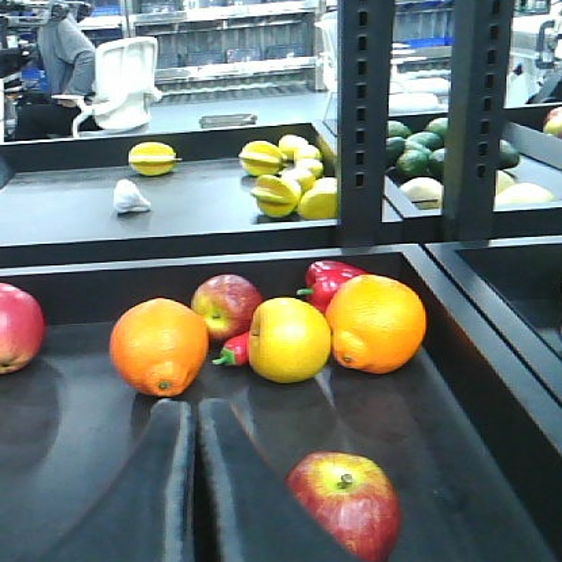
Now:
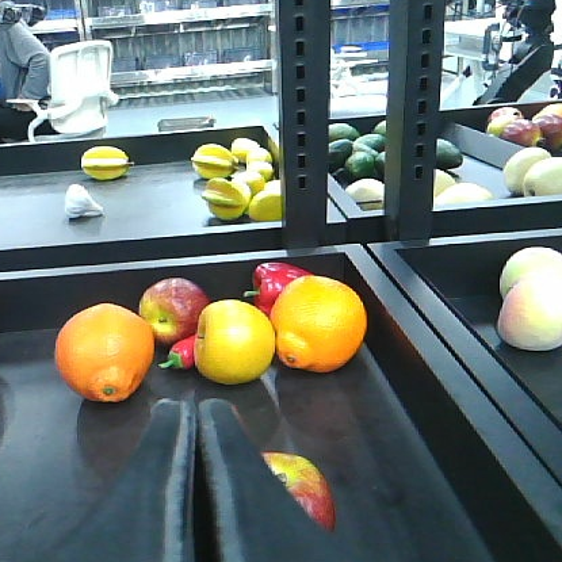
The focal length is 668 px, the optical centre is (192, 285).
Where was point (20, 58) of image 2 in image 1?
[68, 55]
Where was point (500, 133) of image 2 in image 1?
[559, 132]
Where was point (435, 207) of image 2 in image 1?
[496, 208]
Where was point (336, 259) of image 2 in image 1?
[393, 258]
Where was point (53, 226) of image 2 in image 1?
[102, 221]
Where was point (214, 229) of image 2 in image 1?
[265, 226]
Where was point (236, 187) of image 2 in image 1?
[286, 184]
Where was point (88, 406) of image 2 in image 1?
[142, 400]
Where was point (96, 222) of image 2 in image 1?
[145, 218]
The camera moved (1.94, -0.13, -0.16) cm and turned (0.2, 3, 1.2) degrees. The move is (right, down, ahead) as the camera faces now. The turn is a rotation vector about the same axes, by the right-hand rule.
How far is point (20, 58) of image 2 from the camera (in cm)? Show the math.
In image 1: (68, 55)
Lens distortion: small
Corrected for the turn = (68, 55) rotated by (-0.2, -3, -1.2) degrees = (27, 58)
Parallax in x = 27 - 20 = 7 px, too small to triangulate
Estimated depth ≈ 315.2 cm
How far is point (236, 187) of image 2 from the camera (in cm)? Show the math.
In image 1: (286, 184)
Lens distortion: small
Corrected for the turn = (286, 184) rotated by (-0.2, -3, -1.2) degrees = (248, 185)
Parallax in x = 248 - 236 = 12 px
Pixels from centre = 248 - 192 = 56 px
Depth = (focal length × move right - pixels from centre × move ahead) / parallax = (668 × 1.94 - 56 × (-0.16)) / 12 = (1295.92 - (-8.96)) / 12 = 1304.88 / 12 = 108.7 cm
